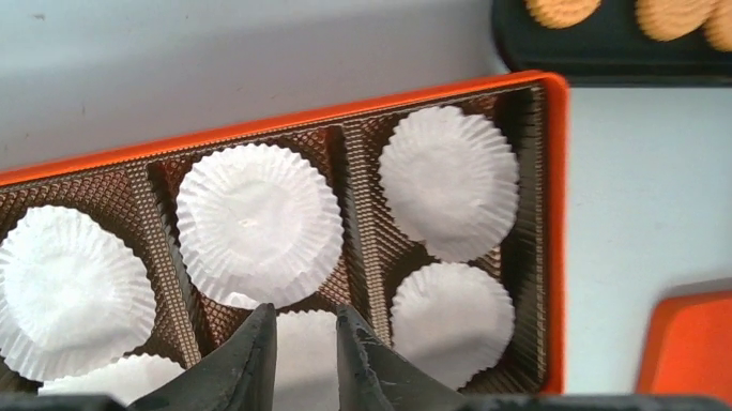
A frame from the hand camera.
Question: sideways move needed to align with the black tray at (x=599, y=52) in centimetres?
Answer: Measured left/right from the fingertips, the black tray at (x=599, y=52) sits 18 centimetres right.

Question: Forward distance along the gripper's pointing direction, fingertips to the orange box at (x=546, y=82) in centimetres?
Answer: Looking down the gripper's axis, the fingertips are behind the orange box at (x=546, y=82) by 13 centimetres.

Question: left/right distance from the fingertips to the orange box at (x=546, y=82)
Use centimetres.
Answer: Measured sideways from the fingers, the position of the orange box at (x=546, y=82) is 12 centimetres right.

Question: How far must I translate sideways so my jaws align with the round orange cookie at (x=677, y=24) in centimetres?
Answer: To be in line with the round orange cookie at (x=677, y=24), the fingertips should slide 22 centimetres right.

